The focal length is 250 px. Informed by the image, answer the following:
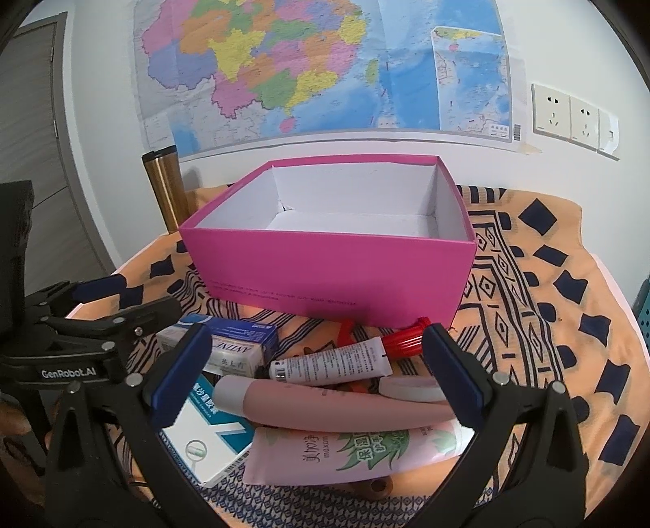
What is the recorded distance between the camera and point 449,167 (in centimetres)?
36.1

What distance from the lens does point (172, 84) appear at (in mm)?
446

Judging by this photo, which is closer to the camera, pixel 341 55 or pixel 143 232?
pixel 341 55

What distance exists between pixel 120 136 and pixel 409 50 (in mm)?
927

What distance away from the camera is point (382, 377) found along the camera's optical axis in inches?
6.63

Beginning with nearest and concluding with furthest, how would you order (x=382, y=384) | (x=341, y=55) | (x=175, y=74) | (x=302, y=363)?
(x=382, y=384), (x=302, y=363), (x=341, y=55), (x=175, y=74)

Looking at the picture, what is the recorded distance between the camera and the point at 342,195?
0.42m

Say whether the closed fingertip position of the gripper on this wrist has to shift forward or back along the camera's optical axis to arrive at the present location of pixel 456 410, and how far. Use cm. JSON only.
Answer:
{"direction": "back", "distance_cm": 6.2}

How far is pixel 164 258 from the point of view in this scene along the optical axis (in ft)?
1.35

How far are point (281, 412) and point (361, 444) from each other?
5.2 cm

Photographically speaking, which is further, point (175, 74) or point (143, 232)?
point (143, 232)

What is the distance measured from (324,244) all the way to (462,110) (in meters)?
0.33

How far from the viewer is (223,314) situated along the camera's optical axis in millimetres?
267

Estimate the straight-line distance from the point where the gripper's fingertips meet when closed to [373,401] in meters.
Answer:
0.07

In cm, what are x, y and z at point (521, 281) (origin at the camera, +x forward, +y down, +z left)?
(23.9, 3.4, -26.4)

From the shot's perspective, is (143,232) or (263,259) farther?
(143,232)

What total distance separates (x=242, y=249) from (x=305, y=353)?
11.4 cm

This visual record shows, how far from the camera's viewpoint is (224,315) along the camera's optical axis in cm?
26.5

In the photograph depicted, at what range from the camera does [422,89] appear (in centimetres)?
30.6

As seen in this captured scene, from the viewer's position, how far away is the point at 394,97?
0.33 m

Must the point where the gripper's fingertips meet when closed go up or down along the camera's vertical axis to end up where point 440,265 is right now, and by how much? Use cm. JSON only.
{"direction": "up", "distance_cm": 2.9}

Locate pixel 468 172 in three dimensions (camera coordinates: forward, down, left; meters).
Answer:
(0.350, -0.140, -0.259)

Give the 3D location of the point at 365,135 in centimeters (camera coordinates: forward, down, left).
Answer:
(38.8, -20.6, -8.6)

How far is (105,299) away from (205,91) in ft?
1.57

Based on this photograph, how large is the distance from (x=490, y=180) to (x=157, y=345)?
0.55 meters

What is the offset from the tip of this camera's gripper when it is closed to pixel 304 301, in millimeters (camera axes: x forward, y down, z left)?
(116, 9, 12)

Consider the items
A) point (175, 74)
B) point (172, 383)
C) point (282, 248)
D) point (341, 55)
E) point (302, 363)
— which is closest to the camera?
point (172, 383)
